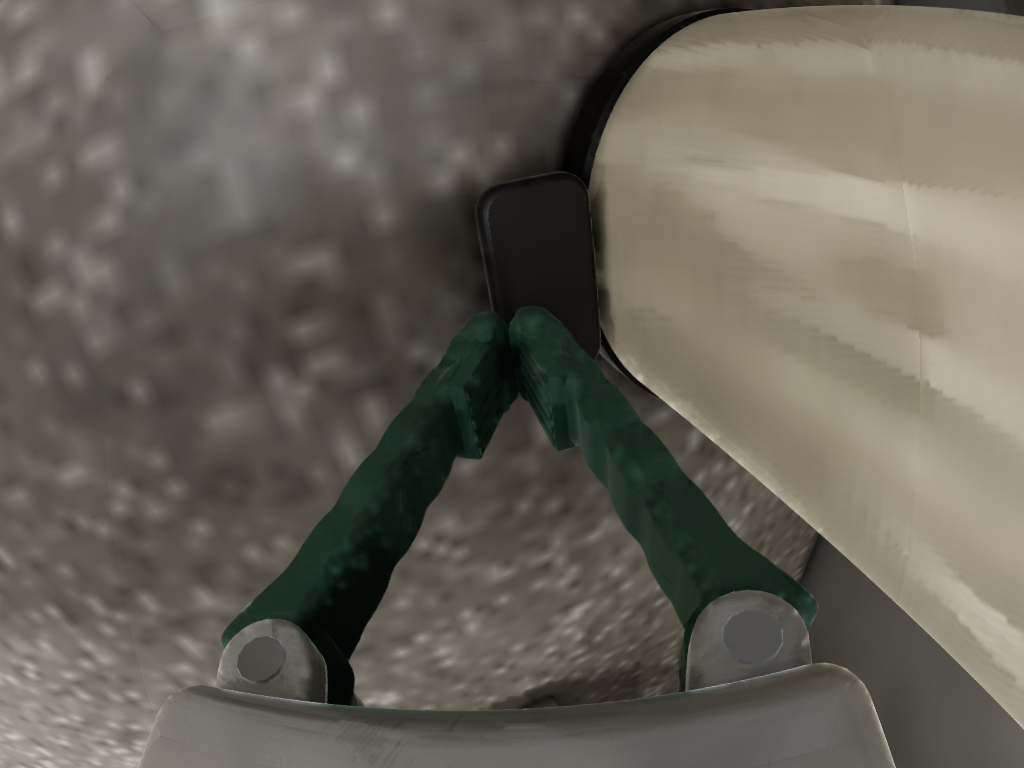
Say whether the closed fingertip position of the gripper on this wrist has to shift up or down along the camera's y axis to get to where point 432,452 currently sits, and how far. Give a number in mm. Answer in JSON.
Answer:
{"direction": "down", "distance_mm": 29}

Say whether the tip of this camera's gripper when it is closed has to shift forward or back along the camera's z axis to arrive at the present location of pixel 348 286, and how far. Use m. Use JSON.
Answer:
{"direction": "forward", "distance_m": 0.055}

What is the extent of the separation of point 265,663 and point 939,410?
0.479ft

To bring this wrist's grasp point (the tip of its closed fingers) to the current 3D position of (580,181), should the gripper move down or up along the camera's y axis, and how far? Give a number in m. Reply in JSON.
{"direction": "up", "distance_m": 0.073}

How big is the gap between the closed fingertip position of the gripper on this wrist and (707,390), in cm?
7.6

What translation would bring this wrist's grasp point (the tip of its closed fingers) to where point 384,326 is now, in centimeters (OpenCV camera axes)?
(-6.3, -1.7, 7.1)

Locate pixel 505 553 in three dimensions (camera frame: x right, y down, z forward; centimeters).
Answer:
(-0.5, 12.0, 35.6)

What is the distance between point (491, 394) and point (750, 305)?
0.084 metres

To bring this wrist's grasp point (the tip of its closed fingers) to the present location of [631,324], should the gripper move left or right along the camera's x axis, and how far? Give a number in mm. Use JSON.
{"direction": "right", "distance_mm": 52}

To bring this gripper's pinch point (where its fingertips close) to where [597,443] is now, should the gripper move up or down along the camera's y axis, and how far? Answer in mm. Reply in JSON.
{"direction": "down", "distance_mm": 25}

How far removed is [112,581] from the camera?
24.4cm

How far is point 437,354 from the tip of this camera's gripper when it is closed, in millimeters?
97

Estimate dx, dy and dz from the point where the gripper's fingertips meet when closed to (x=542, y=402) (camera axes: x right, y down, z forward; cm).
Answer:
(0.8, 1.7, -3.1)

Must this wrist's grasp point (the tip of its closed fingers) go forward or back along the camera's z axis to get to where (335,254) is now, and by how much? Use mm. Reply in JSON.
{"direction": "forward", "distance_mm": 46}

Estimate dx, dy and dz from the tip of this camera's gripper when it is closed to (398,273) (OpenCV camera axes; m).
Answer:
(-0.054, -0.041, 0.062)

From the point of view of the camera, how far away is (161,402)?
0.217 m

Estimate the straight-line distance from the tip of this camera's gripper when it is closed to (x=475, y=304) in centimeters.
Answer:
9.1

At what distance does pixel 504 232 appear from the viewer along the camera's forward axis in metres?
0.202

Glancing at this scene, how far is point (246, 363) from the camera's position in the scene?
0.227 metres

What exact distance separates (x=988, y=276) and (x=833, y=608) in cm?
69.8
